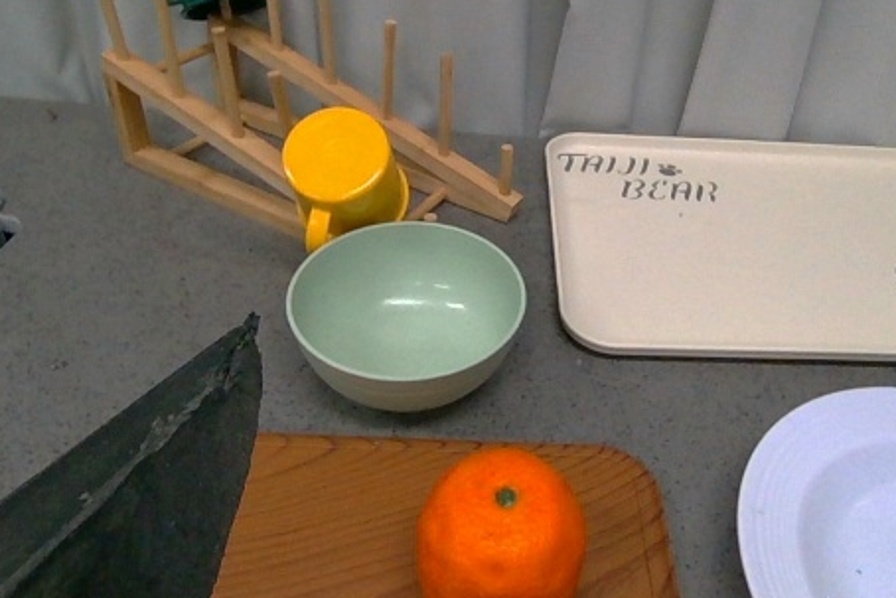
What lateral and vertical jog brings the TCP onto the line toward the orange near (x=500, y=547)? Answer in a sentence.
Depth aside, aligning with the orange near (x=500, y=547) needs a move of 1.4 cm left and 20.2 cm down.
how far till the fingertips are even with the plate near (x=859, y=587)
Answer in a sentence.
Projected onto the approach axis, the distance from the fingertips to the plate near (x=859, y=587) comes to 15.9 cm.
The wooden board near (x=316, y=595) is on the left or the right of the end effector? Answer in a sentence.
Relative to the gripper, the wooden board near (x=316, y=595) is on the left.
Relative to the hand, does the plate near (x=859, y=587) fall on the left or right? Answer in a sentence.
The plate near (x=859, y=587) is positioned to the gripper's right.
Robot self-check: advance 6 cm in gripper direction; still short of the wooden board near (x=316, y=595)?
Yep.
Report the wooden board near (x=316, y=595)'s offset above or below the gripper's aim line in the tool frame. Answer in a sentence.
To line the gripper up with the wooden board near (x=316, y=595) in its own frame, it must move 26.3 cm down.
